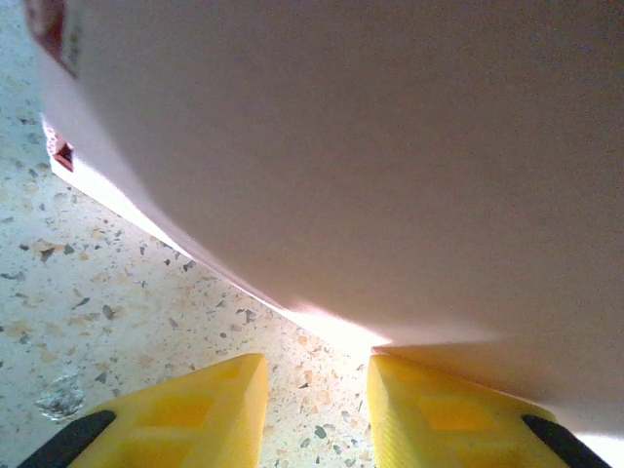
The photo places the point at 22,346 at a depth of 8.0 cm.
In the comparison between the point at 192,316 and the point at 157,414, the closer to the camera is the point at 157,414.
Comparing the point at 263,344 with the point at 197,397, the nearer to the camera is the point at 197,397.
